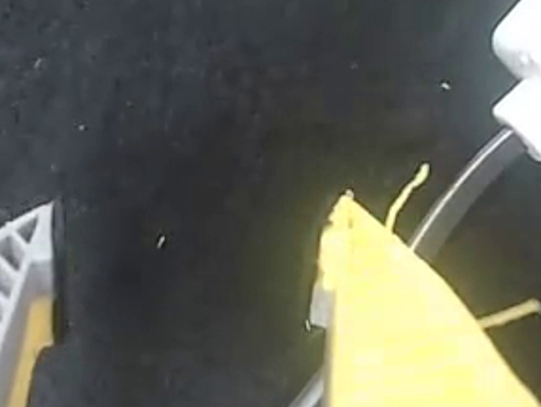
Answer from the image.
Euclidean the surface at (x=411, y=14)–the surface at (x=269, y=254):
4.6 centimetres.
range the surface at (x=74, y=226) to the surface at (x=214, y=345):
3.0 centimetres.
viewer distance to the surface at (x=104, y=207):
13.9 centimetres.
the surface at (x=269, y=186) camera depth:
14.3 centimetres.
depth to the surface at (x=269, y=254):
14.4 centimetres.
